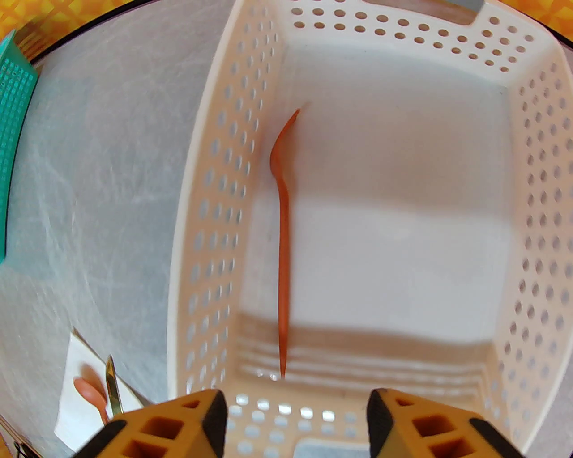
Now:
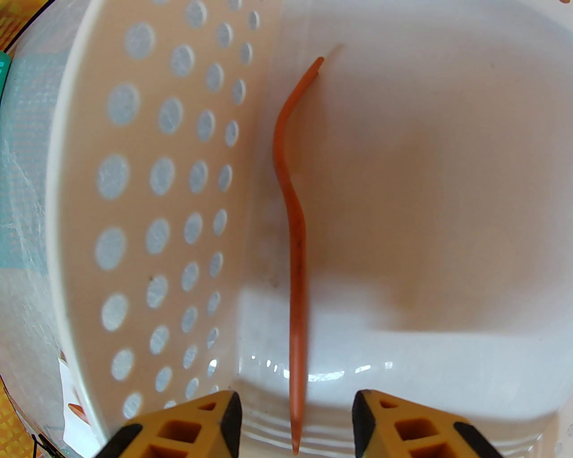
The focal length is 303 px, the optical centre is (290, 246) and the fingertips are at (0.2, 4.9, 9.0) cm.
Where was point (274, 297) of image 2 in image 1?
[268, 248]
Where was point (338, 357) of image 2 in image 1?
[311, 286]
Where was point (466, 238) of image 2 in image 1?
[383, 207]
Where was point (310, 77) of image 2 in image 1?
[291, 121]
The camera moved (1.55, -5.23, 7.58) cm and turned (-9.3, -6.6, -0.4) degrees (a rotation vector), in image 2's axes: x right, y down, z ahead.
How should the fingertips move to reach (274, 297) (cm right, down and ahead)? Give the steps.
Same point in image 1: (268, 248)
Lens distortion: small
Corrected for the turn = (268, 248) rotated by (9.3, 6.6, 0.4) degrees = (303, 198)
Shift in y = 198 − 297 = -99 px
Pixels from centre = 198 − 246 = -48 px
Depth = (focal length × move down − pixels from centre × move ahead) / shift = (303 × (-5.23) − (-48) × 7.58) / (-99) = (-1584.69 − (-363.84)) / (-99) = -1220.85 / (-99) = 12.3 cm
Right of the camera = (x − centre x) × depth / focal length = (274 − 290) × 12.3 / 303 = -0.6 cm
Down from the camera = (y − centre y) × depth / focal length = (297 − 246) × 12.3 / 303 = 2.1 cm
From the fingertips = (right, down, depth) − fingertips = (-0.6, 2.1, 12.3) − (0.2, 4.9, 9.0) = (-0.8, -2.8, 3.3) cm
Between the fingers? no
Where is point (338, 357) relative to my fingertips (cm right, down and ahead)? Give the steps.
Same point in image 1: (311, 286)
Lens distortion: small
Corrected for the turn = (311, 286) rotated by (9.3, 6.6, 0.4) degrees = (346, 237)
Shift in y = 237 − 357 = -120 px
Pixels from centre = 237 − 246 = -9 px
Depth = (focal length × move down − pixels from centre × move ahead) / shift = (303 × (-5.23) − (-9) × 7.58) / (-120) = (-1584.69 − (-68.22)) / (-120) = -1516.47 / (-120) = 12.6 cm
Right of the camera ≈ 2.1 cm
Down from the camera ≈ 4.9 cm
From the fingertips = (right, down, depth) − fingertips = (2.1, 4.9, 12.6) − (0.2, 4.9, 9.0) = (1.9, 0.0, 3.6) cm
Between the fingers? no
